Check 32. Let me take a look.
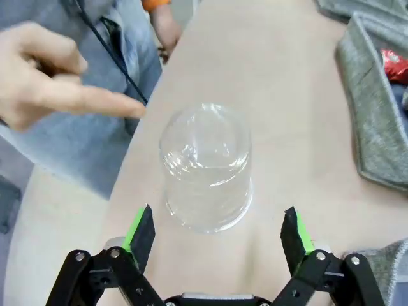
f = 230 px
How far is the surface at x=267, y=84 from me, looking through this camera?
Roughly 29 cm
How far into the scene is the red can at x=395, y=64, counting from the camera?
Roughly 26 cm
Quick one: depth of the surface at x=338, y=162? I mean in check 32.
Roughly 24 cm
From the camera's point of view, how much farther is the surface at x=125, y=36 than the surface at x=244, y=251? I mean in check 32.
Roughly 9 cm
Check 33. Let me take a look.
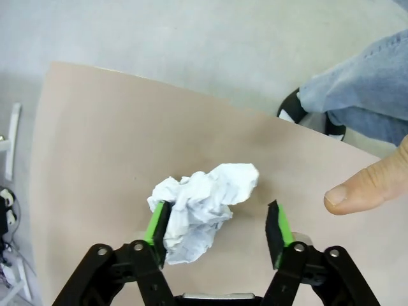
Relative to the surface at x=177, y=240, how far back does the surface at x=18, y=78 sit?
Roughly 86 cm
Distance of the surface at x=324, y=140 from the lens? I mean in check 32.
Roughly 26 cm
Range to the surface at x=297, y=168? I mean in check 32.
Roughly 24 cm
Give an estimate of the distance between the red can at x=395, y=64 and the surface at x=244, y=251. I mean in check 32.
Roughly 36 cm
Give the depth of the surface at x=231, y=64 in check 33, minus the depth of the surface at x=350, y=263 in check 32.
89 cm
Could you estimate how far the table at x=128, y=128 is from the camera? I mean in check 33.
Roughly 15 cm
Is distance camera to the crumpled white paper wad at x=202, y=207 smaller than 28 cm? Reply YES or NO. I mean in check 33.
YES
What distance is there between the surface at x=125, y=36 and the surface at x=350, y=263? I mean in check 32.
Roughly 36 cm
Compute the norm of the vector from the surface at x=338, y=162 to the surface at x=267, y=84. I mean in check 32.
Roughly 14 cm
